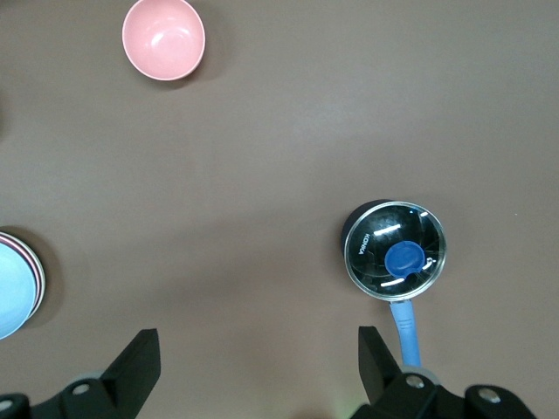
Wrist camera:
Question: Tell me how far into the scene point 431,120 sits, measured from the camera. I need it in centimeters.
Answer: ~61.9cm

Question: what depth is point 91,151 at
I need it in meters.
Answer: ~0.641m

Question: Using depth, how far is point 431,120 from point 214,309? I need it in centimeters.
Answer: ~55.5cm

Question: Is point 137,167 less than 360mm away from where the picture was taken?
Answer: No

